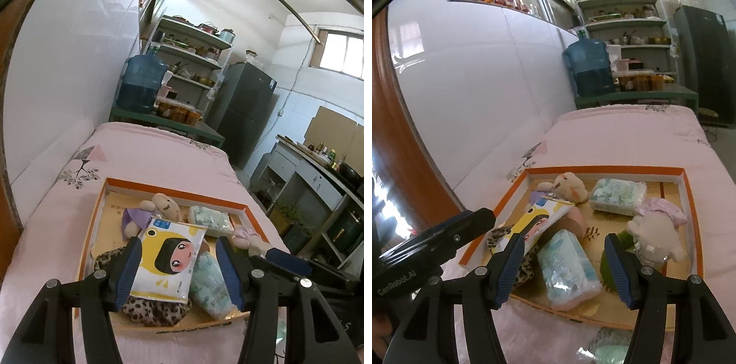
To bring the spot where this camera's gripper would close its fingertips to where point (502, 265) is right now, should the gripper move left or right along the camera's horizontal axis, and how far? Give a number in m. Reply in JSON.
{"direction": "left", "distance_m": 0.038}

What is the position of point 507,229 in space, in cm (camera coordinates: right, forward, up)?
(-7.0, 24.4, -7.0)

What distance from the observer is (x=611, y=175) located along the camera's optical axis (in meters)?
0.282

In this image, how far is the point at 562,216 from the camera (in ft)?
0.665

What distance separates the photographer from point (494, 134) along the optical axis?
1.427 feet

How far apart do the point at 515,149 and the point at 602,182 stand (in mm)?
336

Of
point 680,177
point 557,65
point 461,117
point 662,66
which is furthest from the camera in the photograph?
point 662,66

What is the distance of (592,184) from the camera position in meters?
0.297

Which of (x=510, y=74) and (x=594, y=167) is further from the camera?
(x=510, y=74)

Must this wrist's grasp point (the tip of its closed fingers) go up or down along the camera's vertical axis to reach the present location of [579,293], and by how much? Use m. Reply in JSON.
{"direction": "down", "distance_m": 0.058}

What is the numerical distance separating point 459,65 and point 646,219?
0.479 metres

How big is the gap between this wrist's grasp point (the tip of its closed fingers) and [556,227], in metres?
0.083

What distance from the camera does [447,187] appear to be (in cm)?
30.9

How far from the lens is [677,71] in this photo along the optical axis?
1.318 metres

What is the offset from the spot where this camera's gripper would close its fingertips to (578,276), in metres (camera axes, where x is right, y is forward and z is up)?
(0.012, 0.017, -0.044)

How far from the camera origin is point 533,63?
0.595m

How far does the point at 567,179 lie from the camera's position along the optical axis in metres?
0.273

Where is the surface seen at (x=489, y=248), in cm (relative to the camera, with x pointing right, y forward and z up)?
(-9.6, 22.9, -9.6)

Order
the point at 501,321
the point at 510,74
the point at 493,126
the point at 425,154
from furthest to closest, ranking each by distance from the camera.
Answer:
1. the point at 510,74
2. the point at 493,126
3. the point at 425,154
4. the point at 501,321

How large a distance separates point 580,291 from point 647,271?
0.292 ft

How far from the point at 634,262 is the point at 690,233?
0.147 meters

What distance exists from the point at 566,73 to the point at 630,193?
3.217 ft

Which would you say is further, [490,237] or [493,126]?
[493,126]

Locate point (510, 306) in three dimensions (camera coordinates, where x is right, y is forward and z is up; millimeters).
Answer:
(-58, 169, -152)

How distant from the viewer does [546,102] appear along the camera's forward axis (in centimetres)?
69.6

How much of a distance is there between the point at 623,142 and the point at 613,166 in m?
0.165
